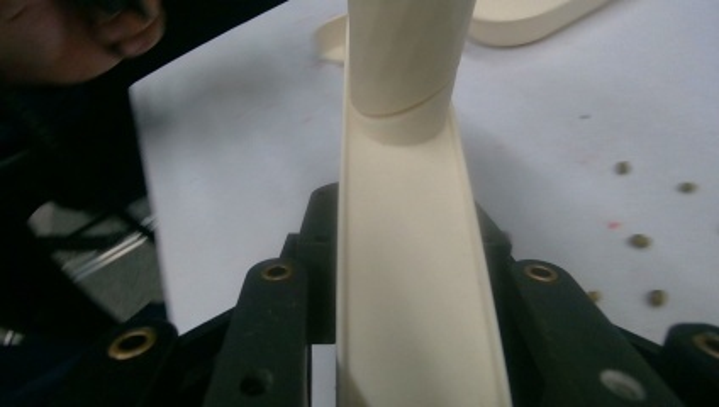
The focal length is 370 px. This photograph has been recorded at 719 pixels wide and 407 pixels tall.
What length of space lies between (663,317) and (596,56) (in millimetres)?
147

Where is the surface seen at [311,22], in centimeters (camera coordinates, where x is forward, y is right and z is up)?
(31.4, -4.1, 15.4)

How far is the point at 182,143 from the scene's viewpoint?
10.19 inches

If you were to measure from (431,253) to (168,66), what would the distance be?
0.353 meters

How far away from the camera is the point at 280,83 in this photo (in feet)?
0.884

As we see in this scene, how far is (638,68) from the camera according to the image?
190 millimetres

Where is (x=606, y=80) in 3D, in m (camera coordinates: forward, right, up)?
(0.190, 0.129, 0.064)

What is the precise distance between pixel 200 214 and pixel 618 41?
10.06 inches

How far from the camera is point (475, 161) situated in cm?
18.1

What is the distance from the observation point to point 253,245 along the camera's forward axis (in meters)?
0.187

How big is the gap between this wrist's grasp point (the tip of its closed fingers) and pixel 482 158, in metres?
0.091

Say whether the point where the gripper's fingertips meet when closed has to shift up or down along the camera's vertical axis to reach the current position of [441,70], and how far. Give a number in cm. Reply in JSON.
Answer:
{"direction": "up", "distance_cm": 3.7}

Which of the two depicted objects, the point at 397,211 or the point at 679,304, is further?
the point at 679,304

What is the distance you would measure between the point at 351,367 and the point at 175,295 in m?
0.149

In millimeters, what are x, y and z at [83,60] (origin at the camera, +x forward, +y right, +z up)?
(224, -169, 88)

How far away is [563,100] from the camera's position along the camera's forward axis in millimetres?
189

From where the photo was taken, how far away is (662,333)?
11.9 cm

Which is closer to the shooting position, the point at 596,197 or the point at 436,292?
the point at 436,292

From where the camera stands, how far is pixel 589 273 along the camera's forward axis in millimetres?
136

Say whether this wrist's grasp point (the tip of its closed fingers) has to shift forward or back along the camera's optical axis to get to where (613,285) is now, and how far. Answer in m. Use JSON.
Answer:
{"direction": "forward", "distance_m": 0.019}

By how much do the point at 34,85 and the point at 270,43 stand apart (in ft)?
0.538

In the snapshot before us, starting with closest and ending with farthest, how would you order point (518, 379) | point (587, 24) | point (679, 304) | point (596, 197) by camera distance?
point (518, 379), point (679, 304), point (596, 197), point (587, 24)

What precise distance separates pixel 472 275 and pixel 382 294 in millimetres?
18

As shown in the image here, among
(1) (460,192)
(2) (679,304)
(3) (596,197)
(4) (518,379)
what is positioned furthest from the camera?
(3) (596,197)

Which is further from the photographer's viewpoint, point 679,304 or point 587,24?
point 587,24

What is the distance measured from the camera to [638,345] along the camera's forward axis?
0.065m

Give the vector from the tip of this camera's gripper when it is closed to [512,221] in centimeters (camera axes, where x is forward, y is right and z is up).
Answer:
(4.5, 5.7, -0.1)
